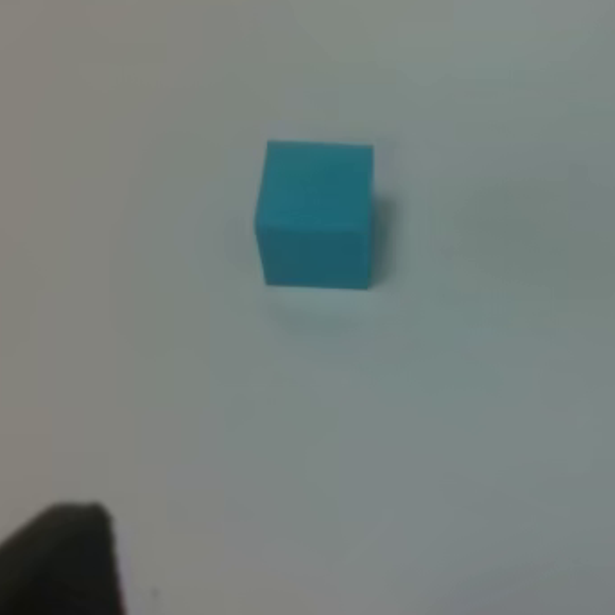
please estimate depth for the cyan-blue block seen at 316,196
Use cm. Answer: The depth is 39.6 centimetres.
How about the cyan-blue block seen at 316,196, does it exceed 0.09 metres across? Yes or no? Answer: no
